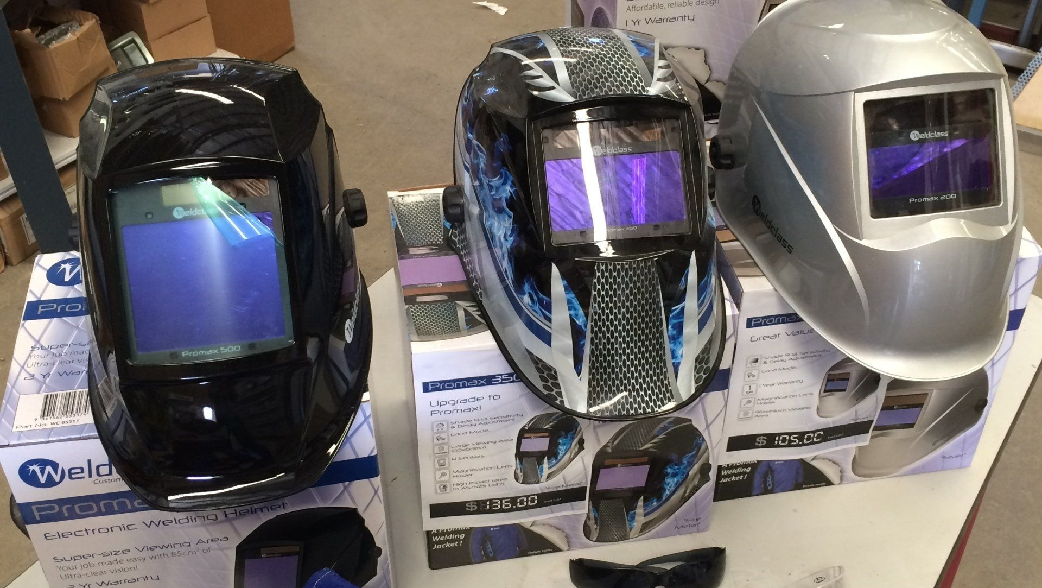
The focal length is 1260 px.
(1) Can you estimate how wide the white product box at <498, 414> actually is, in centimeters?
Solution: 28.4 centimeters.
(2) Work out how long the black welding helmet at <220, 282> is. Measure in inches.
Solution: 12.3 inches.
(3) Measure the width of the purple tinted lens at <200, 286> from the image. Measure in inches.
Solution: 4.3 inches.
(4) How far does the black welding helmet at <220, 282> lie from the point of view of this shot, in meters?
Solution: 0.882 meters.
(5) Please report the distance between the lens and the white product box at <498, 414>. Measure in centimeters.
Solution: 97.2 centimeters.
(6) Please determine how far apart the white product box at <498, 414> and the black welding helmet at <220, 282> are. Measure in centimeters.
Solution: 23.6 centimeters.
